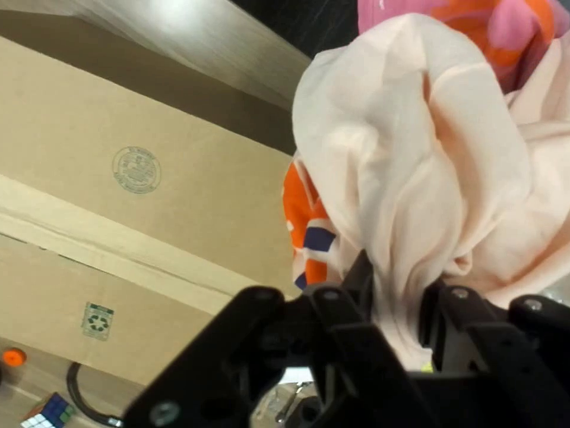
### If you measured straight from the peach t-shirt at (402,160) to the point at (499,348) with a ruler, what would you get? Reply in plain English.
A straight line from the peach t-shirt at (402,160) to the point at (499,348) would be 70 millimetres long.

### does the peach t-shirt at (402,160) sit closer to the lens than the point at (444,351) does
Return a boolean.
False

### Need depth of the point at (12,321) from the camera. Reply in plain English.
The estimated depth of the point at (12,321) from the camera is 547 millimetres.

### what's the real distance the point at (452,400) to the point at (444,351)
Reply in plain English.
The point at (444,351) lies at a distance from the point at (452,400) of about 35 millimetres.

### camera to the point at (137,166) longer than camera to the point at (499,348)? Return a boolean.
True

### The point at (12,321) from the point at (137,166), distance? Reply in plain English.
The distance of the point at (12,321) from the point at (137,166) is about 269 millimetres.

### Depth difference? the point at (467,192) vs. the point at (162,380). Reply in plain English.
The depth gap between the point at (162,380) and the farther point at (467,192) is 51 millimetres.

